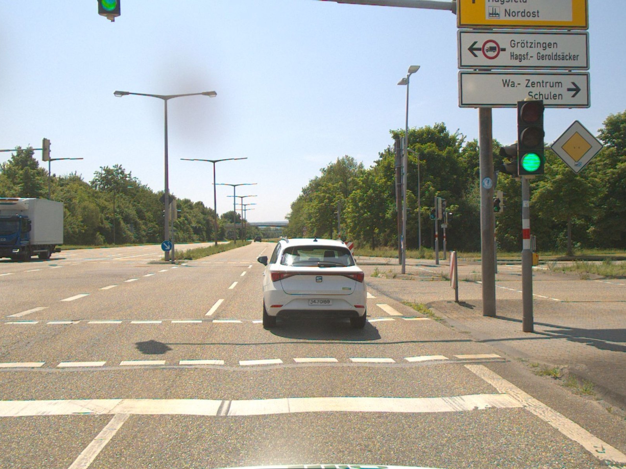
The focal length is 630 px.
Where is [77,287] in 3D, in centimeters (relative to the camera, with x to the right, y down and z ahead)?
(-685, 145, 1827)

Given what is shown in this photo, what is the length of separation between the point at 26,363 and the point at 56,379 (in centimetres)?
110

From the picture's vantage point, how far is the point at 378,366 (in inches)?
295

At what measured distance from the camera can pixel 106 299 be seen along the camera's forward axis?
49.2ft

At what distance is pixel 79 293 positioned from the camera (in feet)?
53.9

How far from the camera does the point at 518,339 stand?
30.4ft

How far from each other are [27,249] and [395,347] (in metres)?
32.8

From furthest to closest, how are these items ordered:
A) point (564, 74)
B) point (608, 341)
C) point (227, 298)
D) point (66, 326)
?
point (227, 298) → point (564, 74) → point (66, 326) → point (608, 341)

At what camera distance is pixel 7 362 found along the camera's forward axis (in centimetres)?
757

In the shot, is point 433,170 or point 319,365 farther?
point 433,170

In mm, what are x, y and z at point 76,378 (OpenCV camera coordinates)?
(-2514, 1462, 6704)

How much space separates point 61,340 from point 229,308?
4.45m

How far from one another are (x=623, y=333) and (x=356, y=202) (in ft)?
165

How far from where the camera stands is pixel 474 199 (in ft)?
196

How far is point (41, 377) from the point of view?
266 inches

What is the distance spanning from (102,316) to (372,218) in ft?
158

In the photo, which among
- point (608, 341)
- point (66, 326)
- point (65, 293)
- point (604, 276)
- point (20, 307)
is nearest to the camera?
point (608, 341)

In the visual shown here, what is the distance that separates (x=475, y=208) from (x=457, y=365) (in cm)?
5128

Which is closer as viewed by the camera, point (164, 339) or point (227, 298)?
point (164, 339)

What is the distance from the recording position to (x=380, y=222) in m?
59.7

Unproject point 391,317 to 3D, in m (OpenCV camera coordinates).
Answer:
(1.47, 1.47, 11.84)

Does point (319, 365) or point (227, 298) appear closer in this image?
point (319, 365)

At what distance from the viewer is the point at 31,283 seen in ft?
64.2
